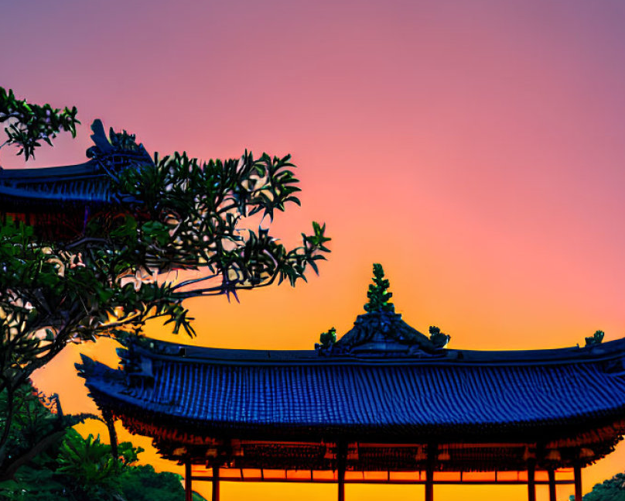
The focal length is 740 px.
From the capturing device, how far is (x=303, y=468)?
47.2 feet

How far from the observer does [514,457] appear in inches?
565

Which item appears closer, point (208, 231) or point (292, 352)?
point (208, 231)

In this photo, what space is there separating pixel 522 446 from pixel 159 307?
752 cm

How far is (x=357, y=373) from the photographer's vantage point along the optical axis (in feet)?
51.0

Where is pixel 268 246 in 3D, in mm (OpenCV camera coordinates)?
(-712, -63, 11967)

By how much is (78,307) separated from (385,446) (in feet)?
20.7

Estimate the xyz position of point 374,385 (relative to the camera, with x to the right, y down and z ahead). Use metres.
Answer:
(1.28, 2.76, 15.11)

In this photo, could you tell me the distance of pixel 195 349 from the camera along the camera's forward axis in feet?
50.1

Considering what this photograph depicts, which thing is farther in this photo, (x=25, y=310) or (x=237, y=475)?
(x=237, y=475)

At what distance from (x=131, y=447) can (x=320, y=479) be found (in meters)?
13.0

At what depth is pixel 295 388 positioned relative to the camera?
1482 cm

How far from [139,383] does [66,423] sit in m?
12.5

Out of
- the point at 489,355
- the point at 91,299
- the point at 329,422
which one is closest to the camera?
the point at 91,299

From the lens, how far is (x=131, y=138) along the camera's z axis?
2144 cm

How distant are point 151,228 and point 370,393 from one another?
236 inches

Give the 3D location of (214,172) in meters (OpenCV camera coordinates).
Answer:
(-1.55, -1.24, 11.66)

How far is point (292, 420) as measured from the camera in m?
13.4

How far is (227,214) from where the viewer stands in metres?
11.9

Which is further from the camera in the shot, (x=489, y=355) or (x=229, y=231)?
(x=489, y=355)

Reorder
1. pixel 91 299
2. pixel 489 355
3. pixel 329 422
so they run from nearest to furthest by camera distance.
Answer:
pixel 91 299, pixel 329 422, pixel 489 355

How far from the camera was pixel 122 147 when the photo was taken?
21.2m

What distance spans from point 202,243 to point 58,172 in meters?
10.4
